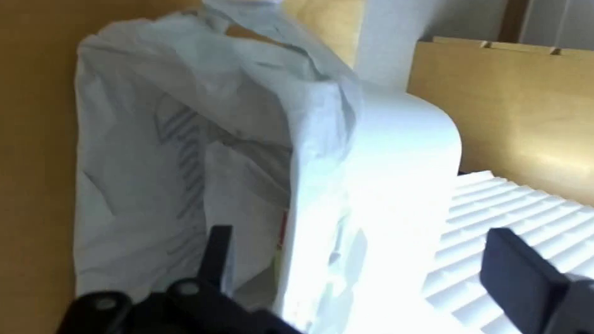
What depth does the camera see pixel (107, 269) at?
roughly 38.3 cm

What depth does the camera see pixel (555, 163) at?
roughly 150.3 cm

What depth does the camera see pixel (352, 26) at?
roughly 51.0 cm

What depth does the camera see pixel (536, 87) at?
roughly 153.9 cm

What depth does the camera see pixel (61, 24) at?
roughly 31.3 cm

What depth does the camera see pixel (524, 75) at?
roughly 156.7 cm

